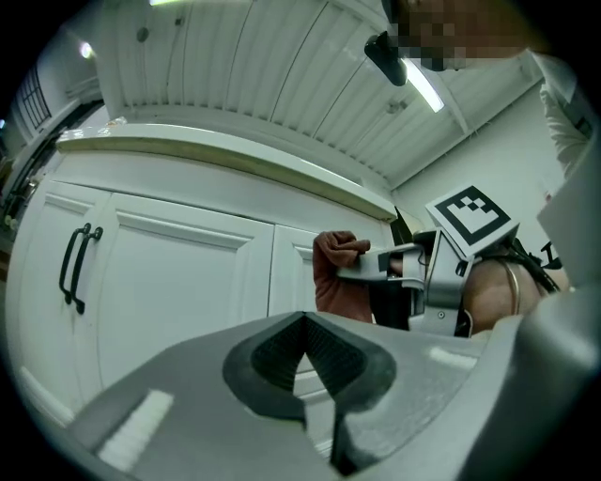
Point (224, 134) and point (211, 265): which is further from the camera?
point (224, 134)

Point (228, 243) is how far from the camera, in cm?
19.0 centimeters

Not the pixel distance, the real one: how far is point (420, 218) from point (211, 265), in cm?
289.1 centimeters

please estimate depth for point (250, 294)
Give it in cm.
17.7 centimeters

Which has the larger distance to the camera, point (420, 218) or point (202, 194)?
point (420, 218)

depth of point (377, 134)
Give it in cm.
173.7 centimeters

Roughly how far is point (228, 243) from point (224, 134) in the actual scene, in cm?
20.5 centimeters

